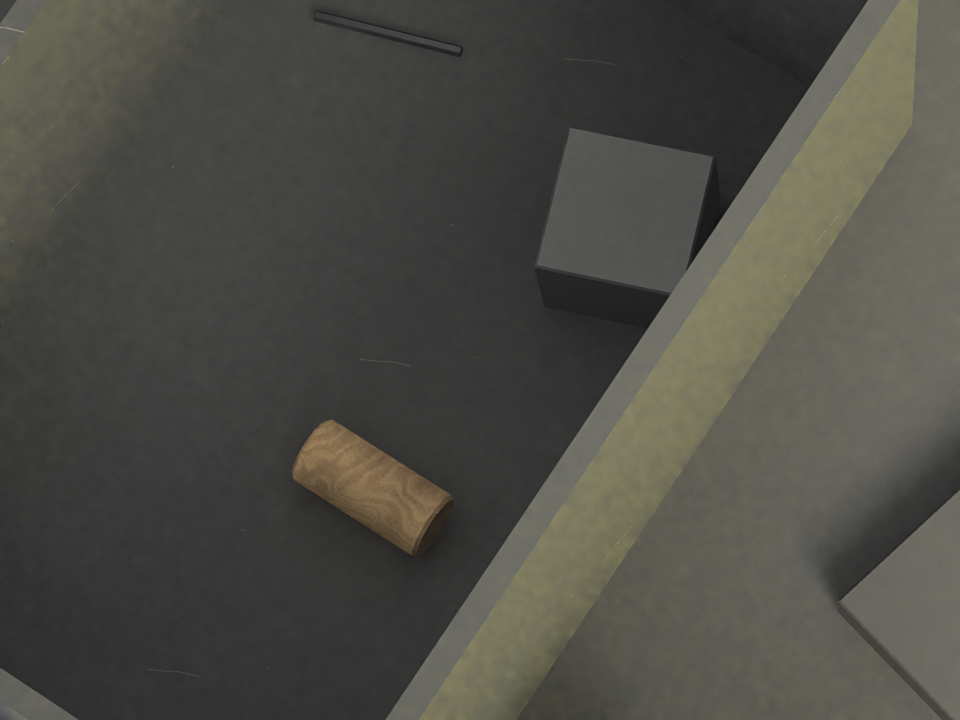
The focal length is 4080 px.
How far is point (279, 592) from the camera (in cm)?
153.4
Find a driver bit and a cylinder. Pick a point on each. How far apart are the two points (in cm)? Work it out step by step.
Driver bit: at (388, 33), depth ~ 158.3 cm
Cylinder: at (372, 487), depth ~ 151.3 cm
Offset in the image plane ~ 17.4 cm
Depth offset = 158.3 - 151.3 = 7.0 cm
Distance = sqrt(offset in the image plane**2 + depth offset**2) = sqrt(17.4**2 + 7.0**2) = 18.8 cm
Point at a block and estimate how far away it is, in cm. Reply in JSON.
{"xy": [623, 225], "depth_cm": 150.1}
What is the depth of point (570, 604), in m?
1.48
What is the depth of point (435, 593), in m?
1.53
